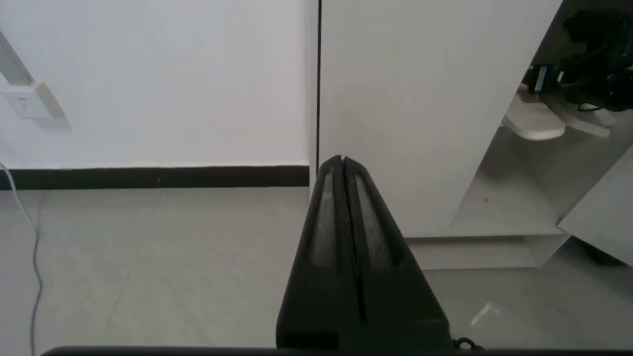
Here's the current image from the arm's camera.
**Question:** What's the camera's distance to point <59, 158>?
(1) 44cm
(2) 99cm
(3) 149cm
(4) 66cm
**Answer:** 4

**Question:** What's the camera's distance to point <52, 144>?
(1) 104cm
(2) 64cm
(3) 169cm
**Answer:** 2

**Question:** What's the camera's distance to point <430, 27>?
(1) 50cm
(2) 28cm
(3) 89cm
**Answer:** 2

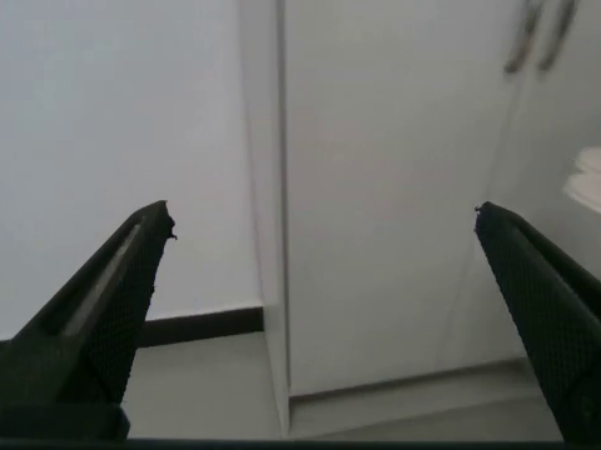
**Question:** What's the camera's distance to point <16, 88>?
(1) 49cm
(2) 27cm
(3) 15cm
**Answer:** 1

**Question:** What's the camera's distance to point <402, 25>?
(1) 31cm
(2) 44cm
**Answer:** 1

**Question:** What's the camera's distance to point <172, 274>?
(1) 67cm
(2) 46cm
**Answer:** 1

